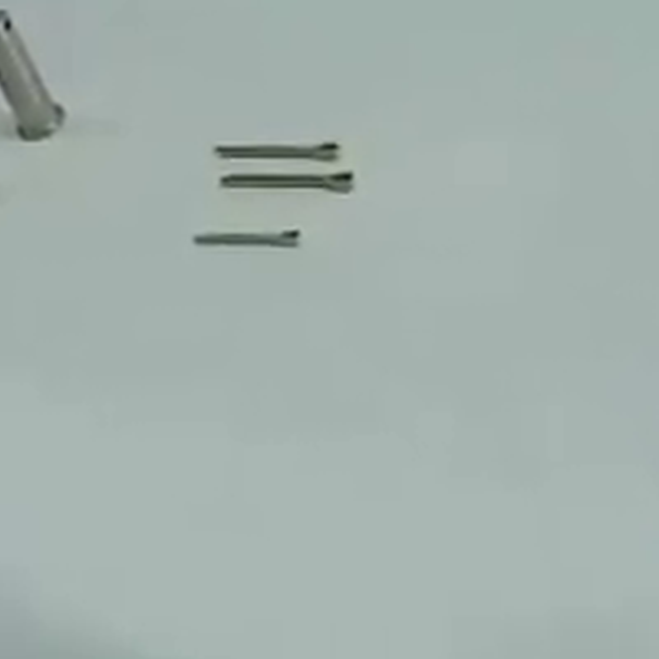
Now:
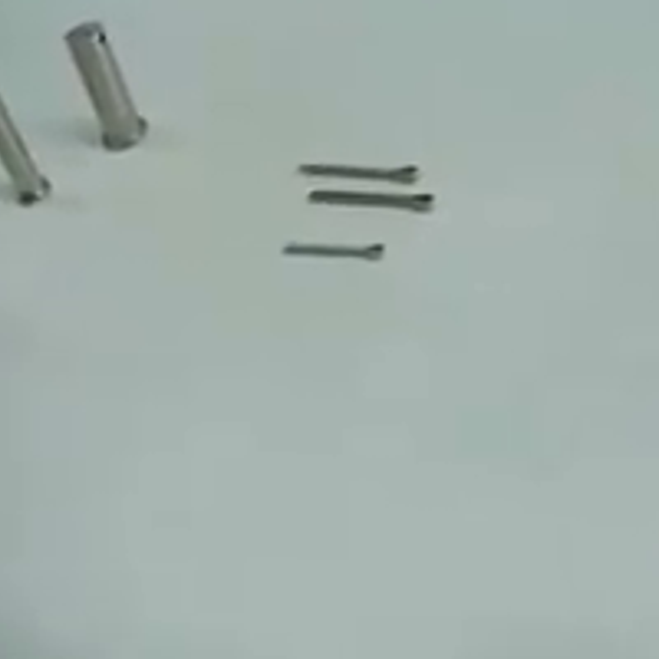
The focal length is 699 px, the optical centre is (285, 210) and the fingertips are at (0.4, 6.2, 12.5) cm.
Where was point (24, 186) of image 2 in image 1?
out of view
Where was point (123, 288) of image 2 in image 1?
[31, 287]
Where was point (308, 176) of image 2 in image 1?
[223, 158]
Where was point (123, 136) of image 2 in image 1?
[39, 126]
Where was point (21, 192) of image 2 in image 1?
out of view
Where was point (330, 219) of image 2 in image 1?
[244, 203]
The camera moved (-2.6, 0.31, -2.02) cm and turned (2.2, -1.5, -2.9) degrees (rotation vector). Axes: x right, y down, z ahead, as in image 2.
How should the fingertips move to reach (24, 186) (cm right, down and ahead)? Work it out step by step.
Match in image 1: out of view, so can't triangulate
Estimated depth ≈ 32.8 cm
Right of the camera ≈ -12.9 cm
Down from the camera ≈ -1.2 cm
Offset = (right, down, depth) - fingertips = (-12.9, -1.2, 32.8) - (0.4, 6.2, 12.5) = (-13.3, -7.4, 20.3) cm
Between the fingers? no
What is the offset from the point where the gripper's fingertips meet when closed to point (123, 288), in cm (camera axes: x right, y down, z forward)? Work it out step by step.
Match in image 1: (31, 287)
Lens distortion: too large to triangulate
Estimated depth ≈ 27.8 cm
Right of the camera ≈ -6.6 cm
Down from the camera ≈ 3.2 cm
Offset = (right, down, depth) - fingertips = (-6.6, 3.2, 27.8) - (0.4, 6.2, 12.5) = (-7.0, -3.0, 15.3) cm
Between the fingers? no
